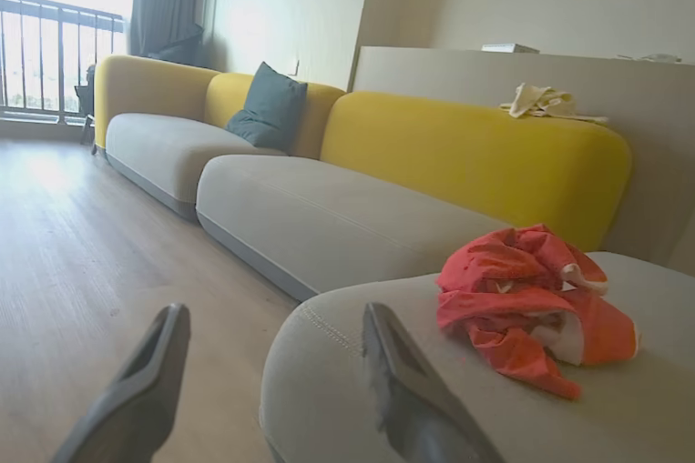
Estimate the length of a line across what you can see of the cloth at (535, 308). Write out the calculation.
Real size: about 20.7 cm
Opposite edges: (459, 249), (604, 362)
Size in the image = sqrt((604 - 459)^2 + (362 - 249)^2) = 184 px
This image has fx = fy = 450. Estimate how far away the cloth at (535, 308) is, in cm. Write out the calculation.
Distance = focal length * real size / size in the image = 450 * 20.7 / 184 = 50.6 cm
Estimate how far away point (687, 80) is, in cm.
111.7
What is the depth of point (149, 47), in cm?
309.5
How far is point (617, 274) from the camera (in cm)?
89.1
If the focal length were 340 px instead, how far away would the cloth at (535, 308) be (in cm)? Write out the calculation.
Distance = focal length * real size / size in the image = 340 * 20.7 / 184 = 38.2 cm
